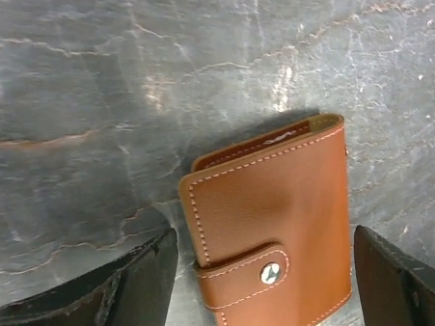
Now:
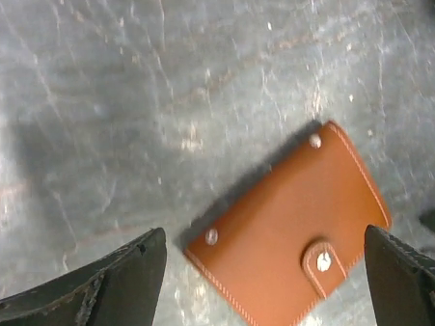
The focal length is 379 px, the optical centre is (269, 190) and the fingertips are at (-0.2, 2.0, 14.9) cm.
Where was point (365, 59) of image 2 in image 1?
out of view
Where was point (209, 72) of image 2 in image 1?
[302, 26]
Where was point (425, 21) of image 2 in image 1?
out of view
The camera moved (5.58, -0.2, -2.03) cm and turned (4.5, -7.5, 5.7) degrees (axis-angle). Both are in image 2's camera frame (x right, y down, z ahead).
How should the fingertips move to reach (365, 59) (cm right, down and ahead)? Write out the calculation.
Same point in image 1: out of view, so can't triangulate
Depth ≈ 21.6 cm
Right of the camera = (x - centre x) * depth / focal length = (365 - 269) * 21.6 / 379 = 5.5 cm
Down from the camera = (y - centre y) * depth / focal length = (59 - 190) * 21.6 / 379 = -7.5 cm
From the fingertips = (right, down, depth) - fingertips = (5.5, -7.5, 21.6) - (-0.2, 2.0, 14.9) = (5.7, -9.5, 6.7) cm
Between the fingers? no
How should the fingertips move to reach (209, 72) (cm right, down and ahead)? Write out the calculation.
Same point in image 1: (302, 26)
Lens distortion: small
Without the rotation = (302, 26) rotated by (-4.5, 7.5, -5.7) degrees = (336, 53)
Disparity in x = 336 - 209 = 127 px
Pixels from centre = 336 - 269 = 67 px
Depth = (focal length * move right - pixels from centre * move ahead) / disparity = (379 * 5.58 - 67 * (-2.03)) / 127 = (2114.82 - (-136.01)) / 127 = 2250.83 / 127 = 17.7 cm
Right of the camera = (x - centre x) * depth / focal length = (209 - 269) * 17.7 / 379 = -2.8 cm
Down from the camera = (y - centre y) * depth / focal length = (72 - 190) * 17.7 / 379 = -5.5 cm
From the fingertips = (right, down, depth) - fingertips = (-2.8, -5.5, 17.7) - (-0.2, 2.0, 14.9) = (-2.6, -7.5, 2.8) cm
Between the fingers? no
